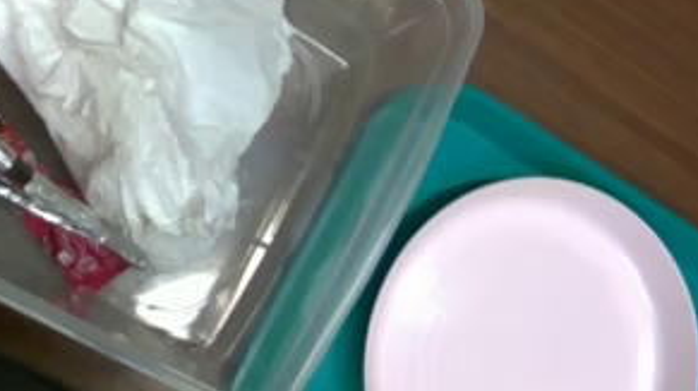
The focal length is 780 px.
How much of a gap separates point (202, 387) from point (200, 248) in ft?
0.29

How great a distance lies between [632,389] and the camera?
0.44 metres

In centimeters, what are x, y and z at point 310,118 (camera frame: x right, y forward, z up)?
(-2.0, 38.3, 3.7)

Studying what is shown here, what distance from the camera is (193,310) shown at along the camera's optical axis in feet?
1.18

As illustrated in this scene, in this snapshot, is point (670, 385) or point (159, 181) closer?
point (159, 181)

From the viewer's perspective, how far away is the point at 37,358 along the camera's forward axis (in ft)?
1.09

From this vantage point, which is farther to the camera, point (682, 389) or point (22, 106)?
point (682, 389)

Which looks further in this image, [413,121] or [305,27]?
[305,27]

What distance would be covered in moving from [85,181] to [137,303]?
6.7cm

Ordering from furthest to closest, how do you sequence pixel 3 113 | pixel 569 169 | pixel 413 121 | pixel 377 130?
pixel 569 169 → pixel 377 130 → pixel 3 113 → pixel 413 121

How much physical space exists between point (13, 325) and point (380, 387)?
17.6 centimetres

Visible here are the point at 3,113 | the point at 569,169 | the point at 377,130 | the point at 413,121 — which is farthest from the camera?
the point at 569,169

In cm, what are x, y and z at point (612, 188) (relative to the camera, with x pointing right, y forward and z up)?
(13.4, 43.2, 0.3)

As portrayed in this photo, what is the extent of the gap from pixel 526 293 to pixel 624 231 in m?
0.06

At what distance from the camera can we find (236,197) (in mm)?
344

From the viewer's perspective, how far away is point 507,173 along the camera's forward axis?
423 mm

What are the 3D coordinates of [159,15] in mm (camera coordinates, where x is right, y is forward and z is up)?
(-80, 323, 75)

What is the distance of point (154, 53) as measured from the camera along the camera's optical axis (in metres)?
0.32

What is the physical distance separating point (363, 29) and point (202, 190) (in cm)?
11.0

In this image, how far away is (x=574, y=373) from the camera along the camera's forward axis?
0.42 m

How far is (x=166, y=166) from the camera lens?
0.31 meters

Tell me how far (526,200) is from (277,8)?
15.7 centimetres

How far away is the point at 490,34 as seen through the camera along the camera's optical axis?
16.91 inches
